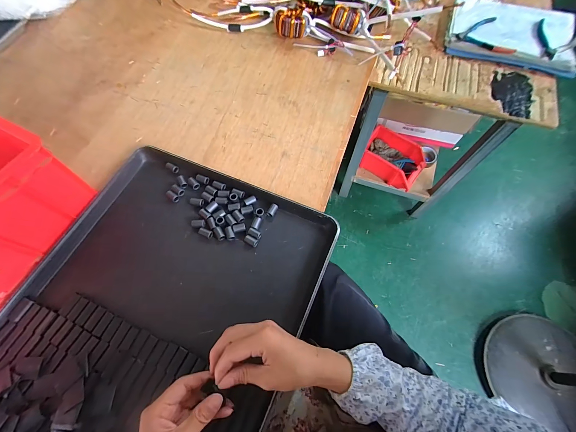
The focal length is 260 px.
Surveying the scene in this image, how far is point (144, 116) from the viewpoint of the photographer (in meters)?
0.552

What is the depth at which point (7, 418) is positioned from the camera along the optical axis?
1.033 feet

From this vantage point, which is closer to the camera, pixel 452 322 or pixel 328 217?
pixel 328 217

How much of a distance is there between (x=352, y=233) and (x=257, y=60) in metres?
0.847

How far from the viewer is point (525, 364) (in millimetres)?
1043

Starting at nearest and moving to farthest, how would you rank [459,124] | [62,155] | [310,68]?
[62,155] → [310,68] → [459,124]

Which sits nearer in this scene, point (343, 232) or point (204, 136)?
point (204, 136)

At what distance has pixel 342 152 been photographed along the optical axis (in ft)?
1.674

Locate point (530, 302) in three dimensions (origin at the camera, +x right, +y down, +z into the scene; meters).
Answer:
(1.122, 0.400, 1.213)

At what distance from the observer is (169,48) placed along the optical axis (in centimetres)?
64.4

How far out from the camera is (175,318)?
0.384 meters

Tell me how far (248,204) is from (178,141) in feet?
0.703

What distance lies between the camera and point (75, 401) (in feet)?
1.061

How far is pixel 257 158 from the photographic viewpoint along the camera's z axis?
50.5cm

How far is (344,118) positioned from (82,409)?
24.14 inches

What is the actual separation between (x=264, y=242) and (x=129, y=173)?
28.1 cm

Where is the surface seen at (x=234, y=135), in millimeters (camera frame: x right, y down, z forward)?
(-107, -162, 527)

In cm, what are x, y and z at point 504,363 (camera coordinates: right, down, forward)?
(86.1, 58.9, 104.5)

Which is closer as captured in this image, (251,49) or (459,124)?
(251,49)

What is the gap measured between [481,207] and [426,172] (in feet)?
1.279

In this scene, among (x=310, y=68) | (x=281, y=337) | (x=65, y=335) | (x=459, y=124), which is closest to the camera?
(x=281, y=337)

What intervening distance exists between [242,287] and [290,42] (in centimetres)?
59.6

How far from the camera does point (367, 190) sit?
1291mm
